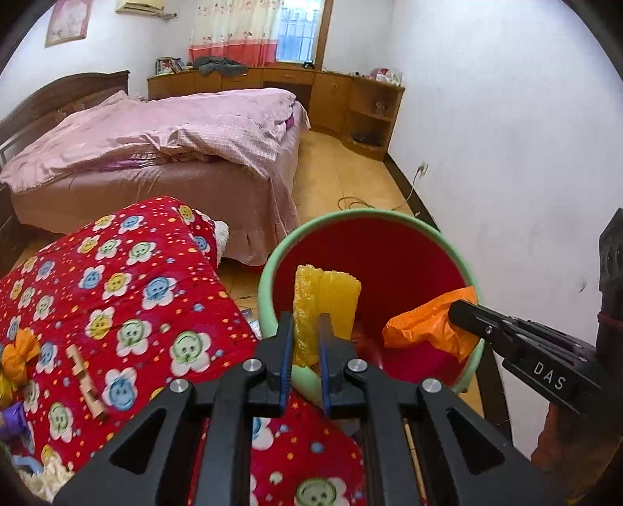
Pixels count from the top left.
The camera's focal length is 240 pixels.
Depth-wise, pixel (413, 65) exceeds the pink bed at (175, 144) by 835 millimetres.
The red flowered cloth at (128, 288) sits 189 millimetres from the camera.
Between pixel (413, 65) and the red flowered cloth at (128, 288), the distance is 2309 millimetres.
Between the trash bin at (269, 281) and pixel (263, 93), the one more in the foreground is the trash bin at (269, 281).
